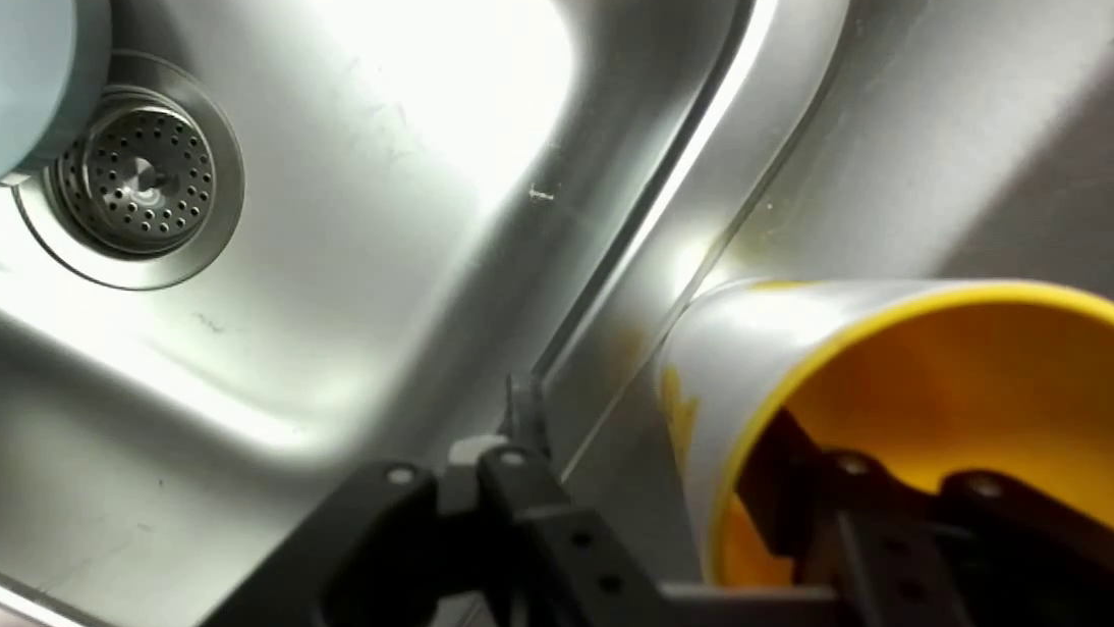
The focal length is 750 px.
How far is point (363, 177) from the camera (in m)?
0.38
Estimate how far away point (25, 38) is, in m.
0.35
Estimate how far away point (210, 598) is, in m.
0.32
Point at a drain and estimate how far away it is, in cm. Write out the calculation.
Pixel: (133, 204)
Edge pixels: (79, 273), (207, 99)
Size in the image = sqrt((207 - 79)**2 + (273 - 99)**2) = 216 px
True size ~ 11.5 cm
Depth = focal length * true size / size in the image = 750 * 11.5 / 216 = 39.9 cm
